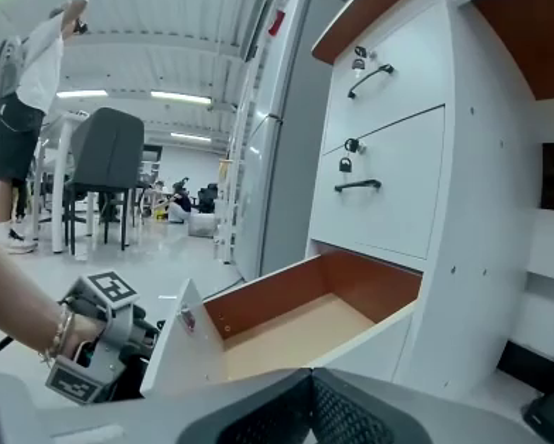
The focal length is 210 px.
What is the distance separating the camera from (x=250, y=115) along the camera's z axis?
1275 millimetres

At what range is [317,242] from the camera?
45.2 cm

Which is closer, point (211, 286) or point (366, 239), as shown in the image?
point (366, 239)

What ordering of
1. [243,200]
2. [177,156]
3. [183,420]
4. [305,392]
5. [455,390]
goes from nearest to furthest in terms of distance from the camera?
[183,420] < [305,392] < [455,390] < [243,200] < [177,156]

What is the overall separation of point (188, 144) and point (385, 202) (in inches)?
207.46

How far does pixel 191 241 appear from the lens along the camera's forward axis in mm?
2096

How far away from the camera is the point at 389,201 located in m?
0.248

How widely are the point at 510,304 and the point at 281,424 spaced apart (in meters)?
0.514

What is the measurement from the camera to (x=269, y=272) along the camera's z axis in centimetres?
80.3

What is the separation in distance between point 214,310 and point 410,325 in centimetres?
35.3

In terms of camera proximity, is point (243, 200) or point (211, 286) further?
point (243, 200)

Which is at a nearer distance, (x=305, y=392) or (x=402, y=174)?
(x=305, y=392)

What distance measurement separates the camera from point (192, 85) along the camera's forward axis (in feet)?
12.940

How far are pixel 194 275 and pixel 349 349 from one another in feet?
3.084

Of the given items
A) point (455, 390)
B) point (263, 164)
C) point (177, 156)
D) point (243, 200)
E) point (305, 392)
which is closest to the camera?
point (305, 392)

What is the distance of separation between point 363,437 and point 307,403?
38 millimetres

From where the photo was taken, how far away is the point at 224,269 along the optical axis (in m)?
1.131

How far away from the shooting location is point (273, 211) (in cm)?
79.8

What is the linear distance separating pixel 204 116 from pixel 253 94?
3872 mm

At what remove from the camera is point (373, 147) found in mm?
294

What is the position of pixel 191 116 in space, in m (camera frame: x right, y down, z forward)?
(-1.884, -2.316, 4.538)

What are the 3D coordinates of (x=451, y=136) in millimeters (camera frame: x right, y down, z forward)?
(168, -94, 169)

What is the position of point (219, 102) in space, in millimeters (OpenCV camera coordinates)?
(-1231, -2507, 4355)
